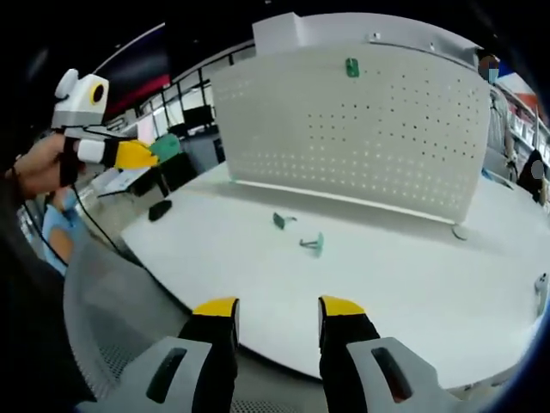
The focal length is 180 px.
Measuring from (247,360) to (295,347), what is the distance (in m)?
0.06

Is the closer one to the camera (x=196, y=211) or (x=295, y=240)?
(x=295, y=240)

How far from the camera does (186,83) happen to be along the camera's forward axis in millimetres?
3551

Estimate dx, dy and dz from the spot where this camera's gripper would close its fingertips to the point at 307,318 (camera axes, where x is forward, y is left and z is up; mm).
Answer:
(87, -28, -87)

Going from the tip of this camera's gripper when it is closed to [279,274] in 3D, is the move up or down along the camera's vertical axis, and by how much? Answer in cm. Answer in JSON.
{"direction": "down", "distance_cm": 4.4}

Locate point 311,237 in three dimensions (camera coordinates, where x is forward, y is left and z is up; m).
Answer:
(0.347, -0.064, -0.046)

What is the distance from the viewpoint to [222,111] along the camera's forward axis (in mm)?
462

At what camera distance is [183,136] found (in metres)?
2.51

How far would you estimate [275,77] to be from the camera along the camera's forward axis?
1.108 feet

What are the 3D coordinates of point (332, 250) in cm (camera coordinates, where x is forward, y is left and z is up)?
(31.1, -9.6, -6.7)

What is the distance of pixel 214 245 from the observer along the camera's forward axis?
1.170ft

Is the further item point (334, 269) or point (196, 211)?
point (196, 211)

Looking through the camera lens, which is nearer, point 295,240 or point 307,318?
point 307,318

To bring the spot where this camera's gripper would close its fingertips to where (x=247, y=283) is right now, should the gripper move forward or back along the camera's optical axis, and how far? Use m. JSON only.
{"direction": "forward", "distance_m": 0.147}

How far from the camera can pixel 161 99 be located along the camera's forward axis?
12.963 feet

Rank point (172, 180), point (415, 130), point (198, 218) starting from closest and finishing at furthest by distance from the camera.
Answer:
1. point (415, 130)
2. point (198, 218)
3. point (172, 180)

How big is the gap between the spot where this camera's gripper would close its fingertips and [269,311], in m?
0.13

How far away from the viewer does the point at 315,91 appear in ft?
1.05

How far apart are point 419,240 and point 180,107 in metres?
5.74

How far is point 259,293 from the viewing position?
257 mm

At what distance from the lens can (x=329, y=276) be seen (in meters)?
0.27

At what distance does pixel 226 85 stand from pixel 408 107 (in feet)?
1.50

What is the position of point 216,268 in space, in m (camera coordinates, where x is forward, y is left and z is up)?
(0.308, 0.111, -0.099)

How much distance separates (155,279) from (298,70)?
0.53 meters

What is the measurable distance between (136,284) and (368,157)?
56.4cm

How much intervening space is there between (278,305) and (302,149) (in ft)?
1.13

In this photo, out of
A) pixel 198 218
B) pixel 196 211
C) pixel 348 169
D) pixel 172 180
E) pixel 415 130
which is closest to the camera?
pixel 415 130
